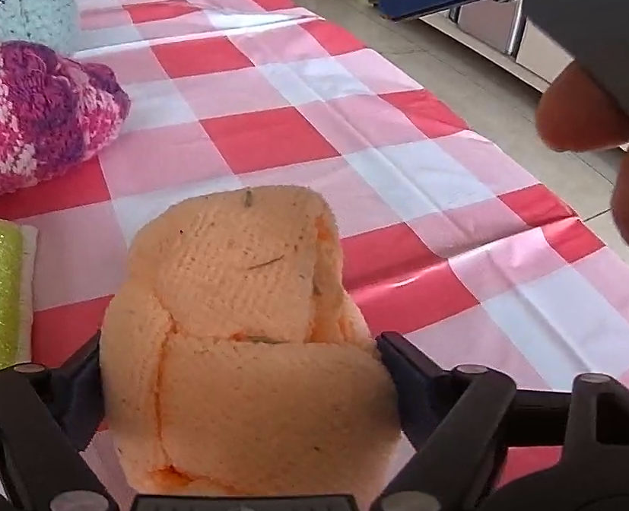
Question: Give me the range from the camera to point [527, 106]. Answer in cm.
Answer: About 137.2 centimeters.

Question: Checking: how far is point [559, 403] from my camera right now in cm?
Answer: It's roughly 9.3 centimeters from the lens.

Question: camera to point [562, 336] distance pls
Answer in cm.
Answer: I'd say 20.3 centimeters.

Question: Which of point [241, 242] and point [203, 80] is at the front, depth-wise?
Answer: It looks like point [241, 242] is nearer.

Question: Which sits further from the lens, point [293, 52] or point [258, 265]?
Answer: Probably point [293, 52].

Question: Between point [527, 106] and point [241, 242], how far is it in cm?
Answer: About 143.0 centimeters, straight-line.

